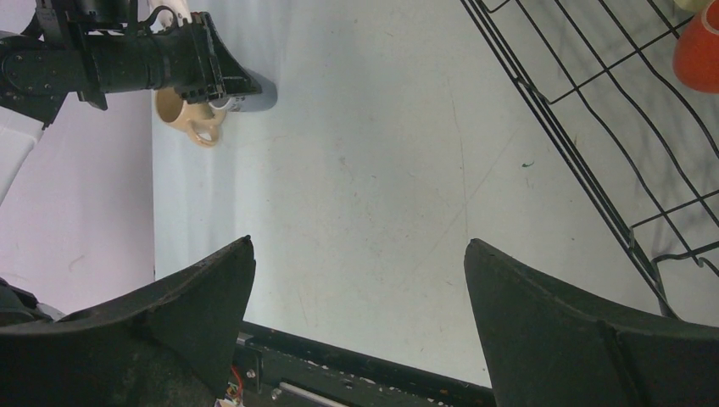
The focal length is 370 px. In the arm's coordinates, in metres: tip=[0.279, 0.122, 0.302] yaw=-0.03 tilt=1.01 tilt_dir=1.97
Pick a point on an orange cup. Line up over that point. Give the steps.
Orange cup: at (697, 44)
Going straight down, the gripper lands at: (509, 217)
Error right in the image ≈ 0.140 m
Error up in the image ≈ 0.131 m
Image right, in the arm's axes = (cos(yaw), sin(yaw)) = (cos(-0.03), sin(-0.03)) = (1.000, -0.030)
Image up, in the arm's axes = (-sin(yaw), cos(yaw)) = (0.030, 1.000)
Move = error right · image right + error up · image up = 0.140 · (1.000, -0.030) + 0.131 · (0.030, 1.000) = (0.144, 0.127) m
New position = tip + move = (0.279, 0.122) + (0.144, 0.127) = (0.423, 0.249) m
Length of the move = √(0.144² + 0.127²) = 0.192 m
Lined up before moving (within 0.02 m)? 0.192 ≥ 0.02, so no
